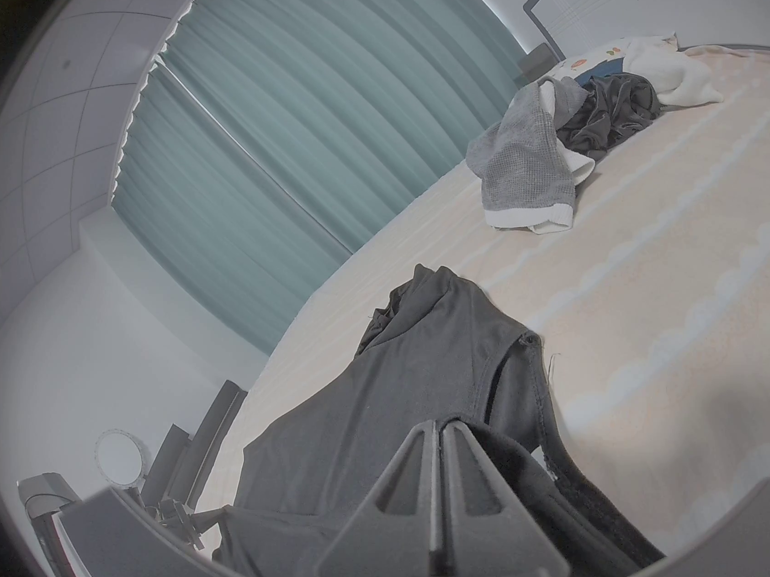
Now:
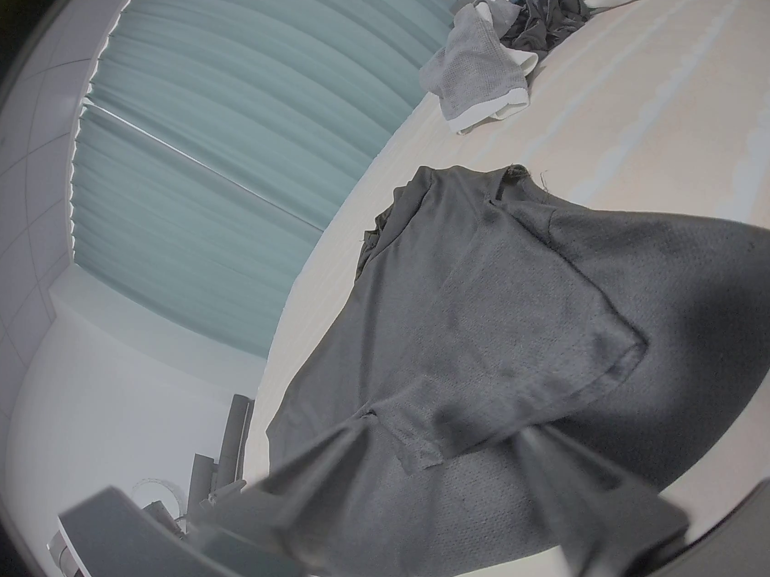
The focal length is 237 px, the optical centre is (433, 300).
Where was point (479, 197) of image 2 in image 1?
[481, 357]
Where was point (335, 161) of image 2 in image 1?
[378, 190]
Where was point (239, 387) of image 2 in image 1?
[234, 375]
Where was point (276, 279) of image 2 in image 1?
[296, 285]
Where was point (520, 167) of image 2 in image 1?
[534, 337]
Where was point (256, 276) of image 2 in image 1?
[277, 276]
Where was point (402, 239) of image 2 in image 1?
[406, 339]
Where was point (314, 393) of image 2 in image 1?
[294, 447]
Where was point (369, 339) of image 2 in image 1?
[350, 434]
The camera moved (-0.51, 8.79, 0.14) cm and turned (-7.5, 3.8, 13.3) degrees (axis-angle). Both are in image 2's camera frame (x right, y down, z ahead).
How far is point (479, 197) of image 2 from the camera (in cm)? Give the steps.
In image 1: (481, 357)
Lens distortion: small
Corrected for the turn = (481, 357) rotated by (7.5, -3.8, -13.3) degrees = (472, 314)
Shift in y = 314 − 197 = 117 px
Pixels from centre = 314 − 300 = 14 px
Depth = (focal length × move down − pixels from centre × move ahead) / shift = (237 × 8.79 − 14 × 0.14) / 117 = (2083.23 − 1.96) / 117 = 2081.27 / 117 = 17.8 cm
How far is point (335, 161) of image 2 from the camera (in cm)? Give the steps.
In image 1: (378, 190)
Lens distortion: too large to triangulate
Depth ≈ 123.4 cm
